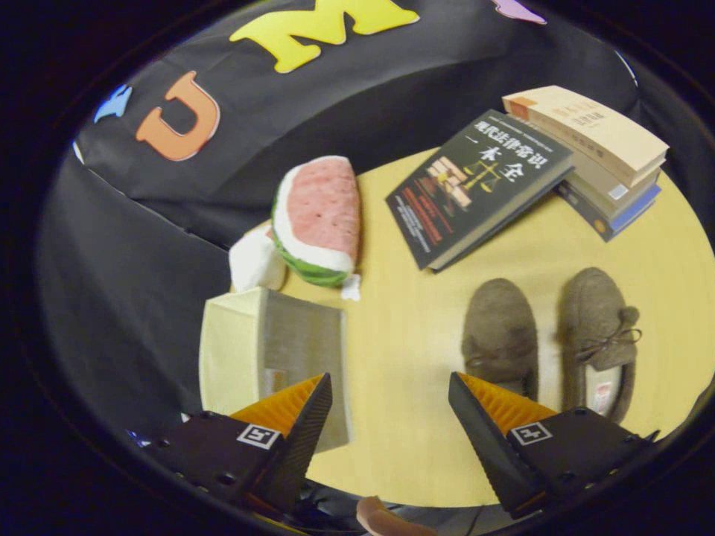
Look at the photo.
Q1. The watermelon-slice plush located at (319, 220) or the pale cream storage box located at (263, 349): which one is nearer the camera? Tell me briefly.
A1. The pale cream storage box is closer to the camera.

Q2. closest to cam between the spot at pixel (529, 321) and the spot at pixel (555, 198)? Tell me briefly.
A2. The spot at pixel (529, 321), by the look of it.

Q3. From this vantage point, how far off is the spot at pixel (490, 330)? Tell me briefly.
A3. 20.9 cm, roughly.

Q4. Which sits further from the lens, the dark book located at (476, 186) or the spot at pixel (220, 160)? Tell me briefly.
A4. The spot at pixel (220, 160) is deeper.

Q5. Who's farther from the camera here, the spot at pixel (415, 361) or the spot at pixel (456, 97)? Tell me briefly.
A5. The spot at pixel (456, 97) sits farther back.

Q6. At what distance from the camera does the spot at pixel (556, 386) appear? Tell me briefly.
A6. I'd estimate 17.0 cm.

